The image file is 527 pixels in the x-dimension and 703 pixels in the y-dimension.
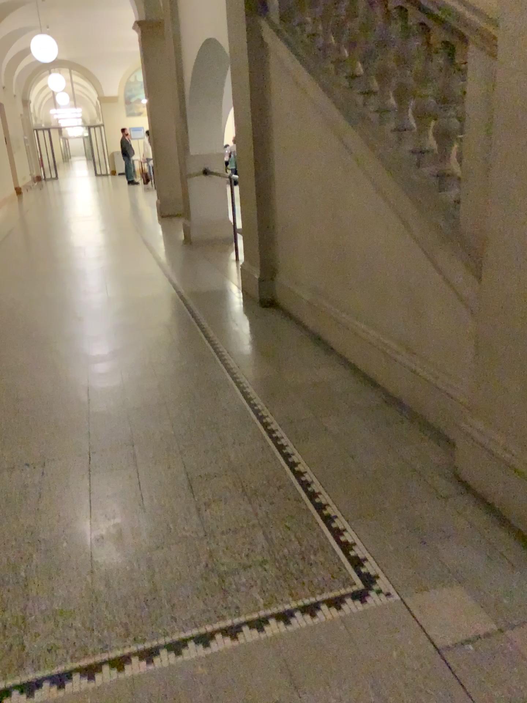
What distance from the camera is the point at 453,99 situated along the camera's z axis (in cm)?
242

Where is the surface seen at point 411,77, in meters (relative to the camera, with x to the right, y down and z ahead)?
(0.70, -1.25, 2.72)

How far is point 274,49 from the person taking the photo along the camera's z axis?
408 cm

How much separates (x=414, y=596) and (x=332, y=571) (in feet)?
0.89

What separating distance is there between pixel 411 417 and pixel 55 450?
68.8 inches

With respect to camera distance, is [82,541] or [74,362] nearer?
[82,541]

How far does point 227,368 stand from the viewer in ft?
12.0

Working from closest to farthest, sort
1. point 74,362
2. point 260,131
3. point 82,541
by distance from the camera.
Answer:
1. point 82,541
2. point 74,362
3. point 260,131

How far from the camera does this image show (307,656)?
159cm

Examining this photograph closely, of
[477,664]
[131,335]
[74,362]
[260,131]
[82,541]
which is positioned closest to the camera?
[477,664]

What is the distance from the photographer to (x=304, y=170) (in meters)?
3.87

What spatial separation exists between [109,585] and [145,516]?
0.36m

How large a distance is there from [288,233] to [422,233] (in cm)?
195

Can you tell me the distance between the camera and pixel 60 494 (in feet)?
7.98

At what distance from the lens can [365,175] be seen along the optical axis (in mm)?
3008

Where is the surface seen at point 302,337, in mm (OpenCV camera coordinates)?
(282, -43, 4133)

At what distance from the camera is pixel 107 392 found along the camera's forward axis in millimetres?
3424

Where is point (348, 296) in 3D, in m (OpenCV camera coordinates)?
(0.52, -0.28, 3.47)

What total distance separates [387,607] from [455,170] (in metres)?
1.73

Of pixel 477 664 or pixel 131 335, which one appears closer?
pixel 477 664

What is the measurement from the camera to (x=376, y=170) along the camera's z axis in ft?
9.47

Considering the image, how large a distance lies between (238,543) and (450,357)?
46.2 inches

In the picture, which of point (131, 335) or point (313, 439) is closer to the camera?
point (313, 439)
